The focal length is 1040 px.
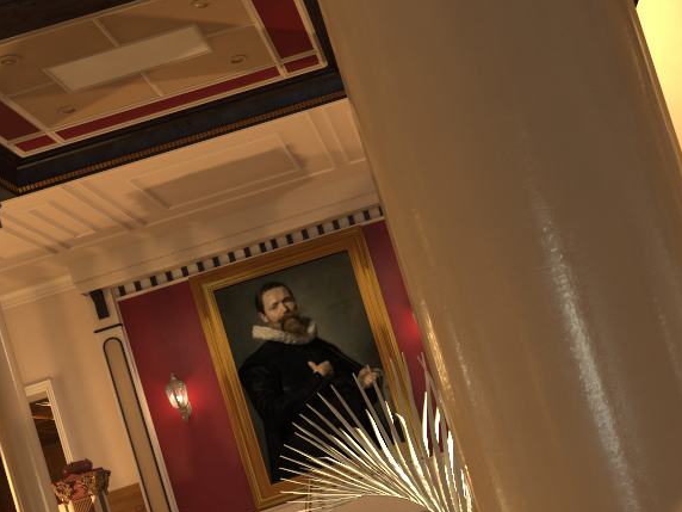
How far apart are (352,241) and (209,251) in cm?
197

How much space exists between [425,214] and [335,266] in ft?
46.0

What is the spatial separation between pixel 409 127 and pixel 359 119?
11 cm

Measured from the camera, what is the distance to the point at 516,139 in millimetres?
1062

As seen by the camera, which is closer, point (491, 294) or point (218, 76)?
point (491, 294)

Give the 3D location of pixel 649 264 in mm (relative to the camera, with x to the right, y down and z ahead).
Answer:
(313, 6, 1034)

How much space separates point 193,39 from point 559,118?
28.8ft

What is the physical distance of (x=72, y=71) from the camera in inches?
375

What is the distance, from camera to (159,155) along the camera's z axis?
12.2 metres

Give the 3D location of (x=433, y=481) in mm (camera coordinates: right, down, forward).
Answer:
(146, 348, 1585)

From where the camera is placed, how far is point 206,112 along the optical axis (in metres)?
10.9

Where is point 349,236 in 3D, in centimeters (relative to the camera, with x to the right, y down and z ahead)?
(15, -26, 1515)

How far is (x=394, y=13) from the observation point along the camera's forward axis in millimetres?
1134

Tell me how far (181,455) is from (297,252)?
3269mm

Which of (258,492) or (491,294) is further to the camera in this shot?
(258,492)

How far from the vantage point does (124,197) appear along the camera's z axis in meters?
13.3

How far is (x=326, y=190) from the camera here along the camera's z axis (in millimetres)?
14964

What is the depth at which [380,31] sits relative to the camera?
1150 mm

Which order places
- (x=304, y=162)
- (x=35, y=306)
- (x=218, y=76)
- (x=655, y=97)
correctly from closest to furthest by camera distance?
(x=655, y=97) → (x=218, y=76) → (x=304, y=162) → (x=35, y=306)

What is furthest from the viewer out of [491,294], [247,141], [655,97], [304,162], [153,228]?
[153,228]

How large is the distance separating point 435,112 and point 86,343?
15.1m

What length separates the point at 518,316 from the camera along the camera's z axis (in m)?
1.04
